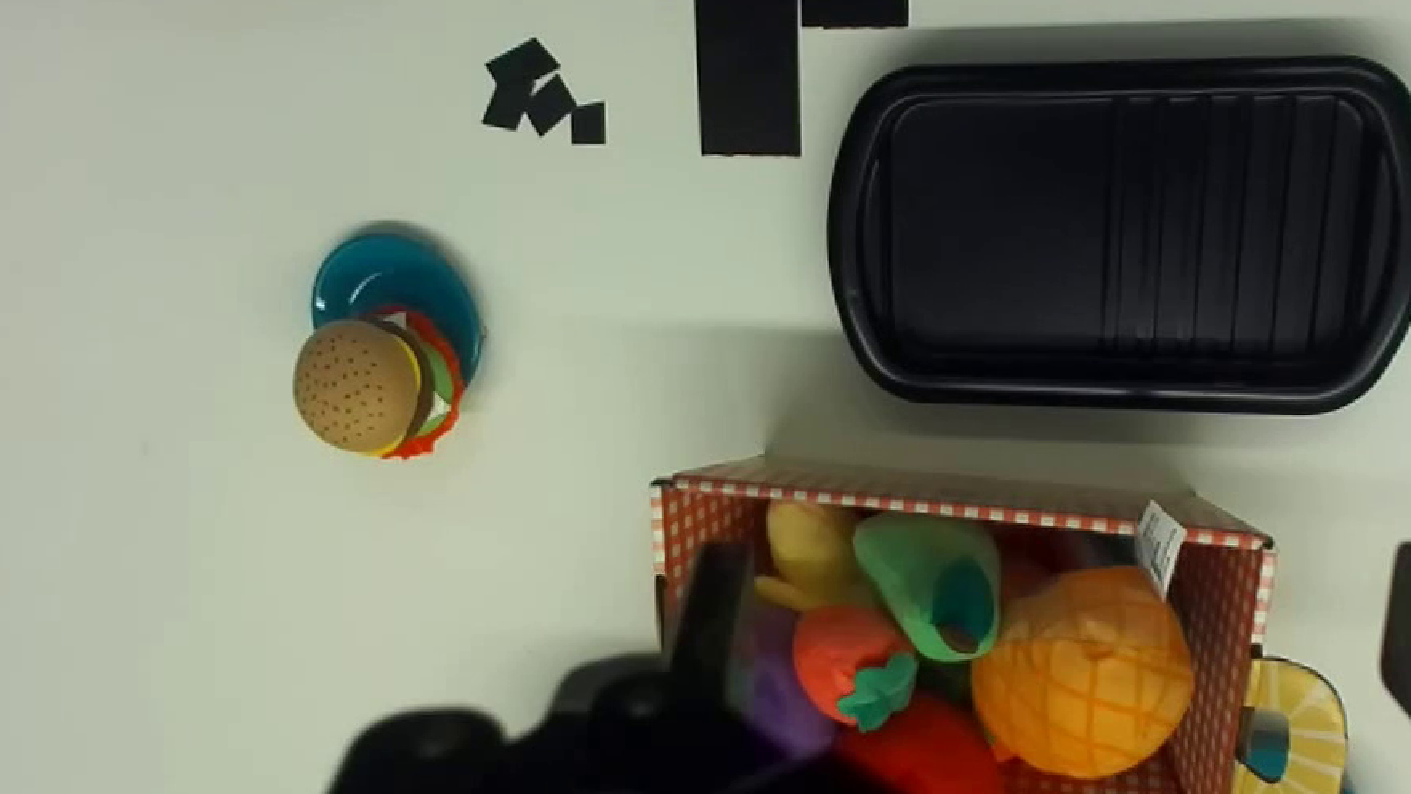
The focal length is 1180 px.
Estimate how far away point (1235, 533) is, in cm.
48.0
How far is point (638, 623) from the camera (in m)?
0.672
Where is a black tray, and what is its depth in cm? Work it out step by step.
Pixel: (1132, 230)
Endpoints: (1131, 63), (1131, 406)
Span in pixels = 406 − 63 = 343 px
Physical span ≈ 15.3 cm
Depth = focal length × physical span / span in pixels = 1180 × 15.3 / 343 = 52.6 cm
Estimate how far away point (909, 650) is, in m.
0.502
